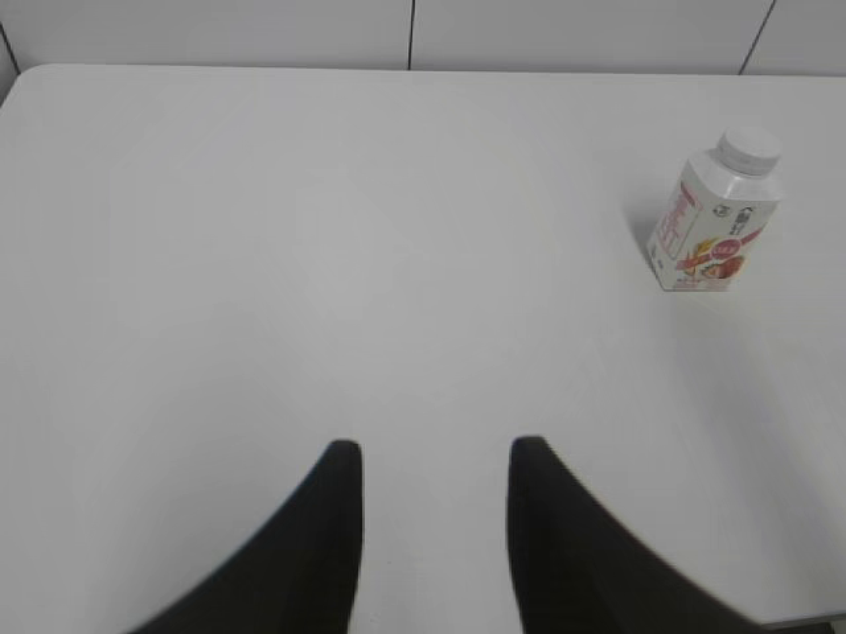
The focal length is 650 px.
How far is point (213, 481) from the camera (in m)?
0.316
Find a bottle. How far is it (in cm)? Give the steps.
Location: (727, 194)
Edges: (670, 289), (763, 130)
Size in pixels = √((763 − 670)² + (289 − 130)²) = 184 px
Real size ≈ 10.8 cm
Distance from the camera = focal length × real size ÷ size in pixels = 650 × 10.8 ÷ 184 = 38.2 cm
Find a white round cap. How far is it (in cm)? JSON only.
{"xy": [750, 151], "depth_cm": 36.5}
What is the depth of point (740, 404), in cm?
37.0
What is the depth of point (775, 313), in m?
0.421
